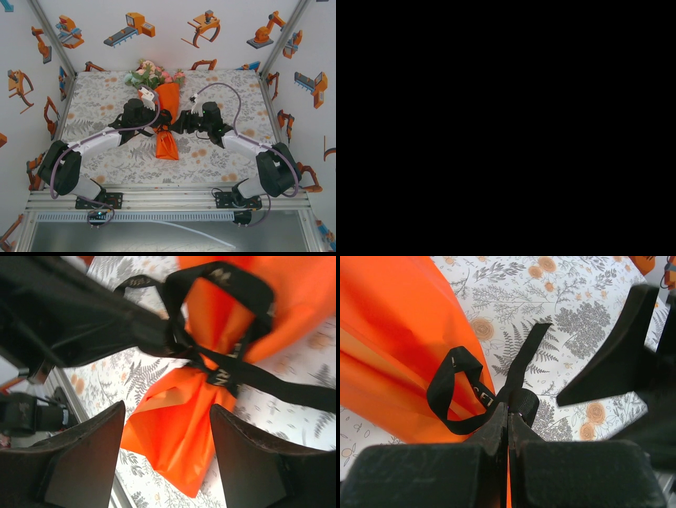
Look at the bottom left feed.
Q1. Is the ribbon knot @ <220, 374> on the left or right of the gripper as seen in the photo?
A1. Right.

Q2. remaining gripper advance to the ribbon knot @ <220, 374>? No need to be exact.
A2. 0.06 metres.

